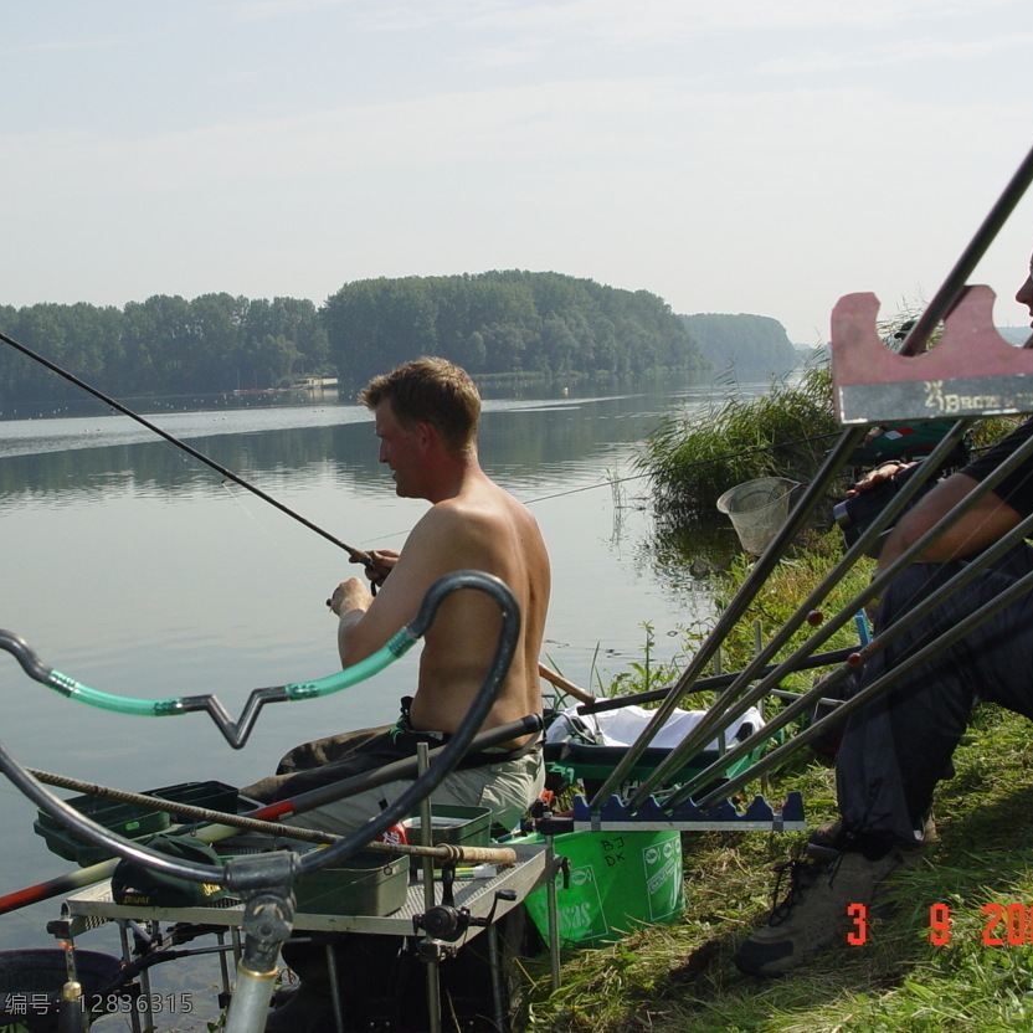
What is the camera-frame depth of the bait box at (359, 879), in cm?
288.3
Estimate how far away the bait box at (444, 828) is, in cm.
316.4
